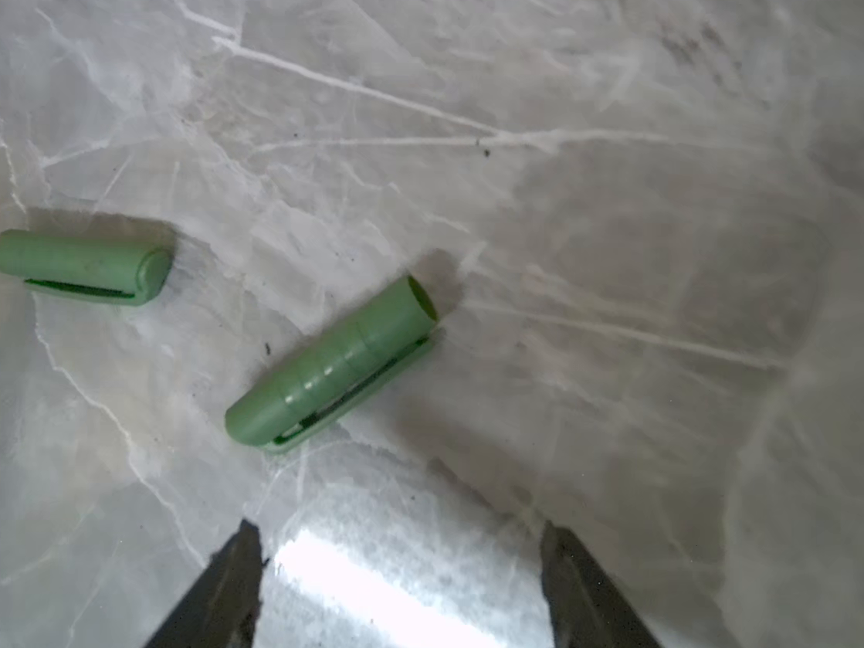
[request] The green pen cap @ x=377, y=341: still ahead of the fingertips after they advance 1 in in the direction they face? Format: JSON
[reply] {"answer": true}
